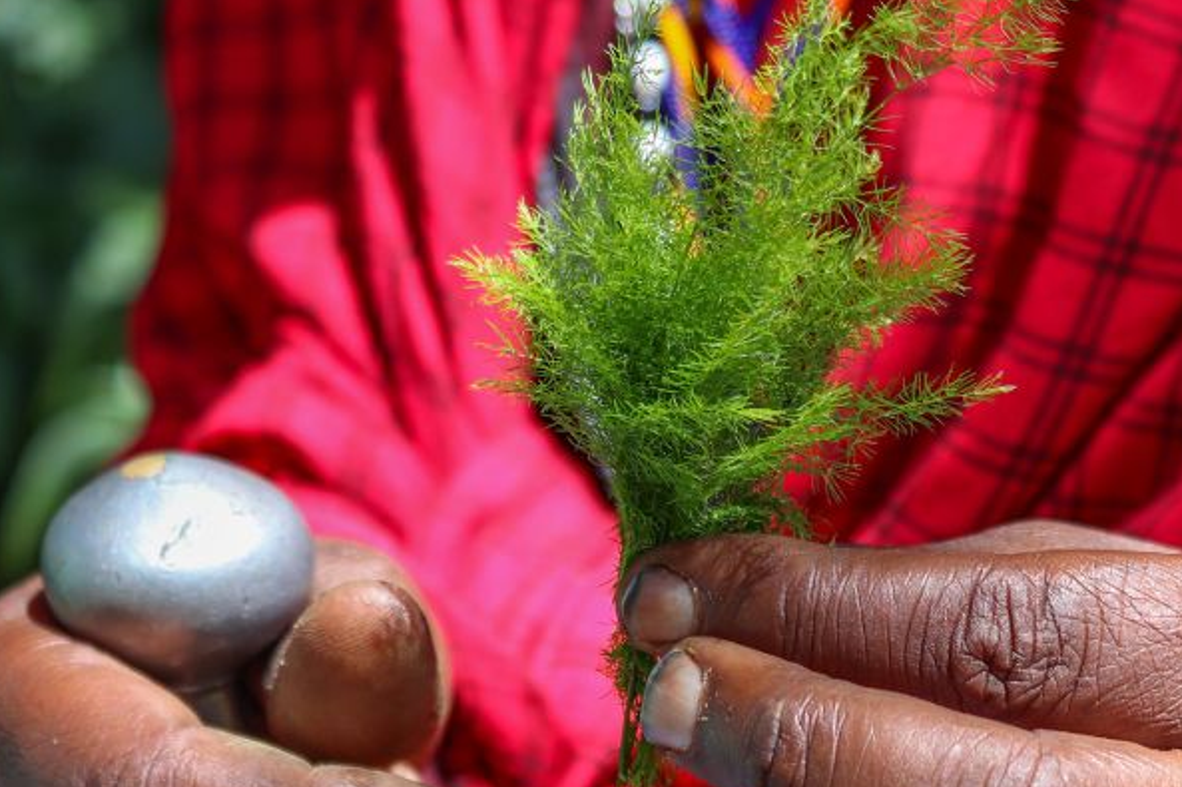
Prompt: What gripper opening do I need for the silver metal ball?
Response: I'd say 3.6 cm.

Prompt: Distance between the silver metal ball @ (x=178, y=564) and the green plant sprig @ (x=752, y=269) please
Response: About 9.1 cm apart.

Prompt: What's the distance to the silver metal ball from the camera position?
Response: The camera is 39.5 cm from the silver metal ball.

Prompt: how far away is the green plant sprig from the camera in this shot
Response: Estimated at 35.7 cm.

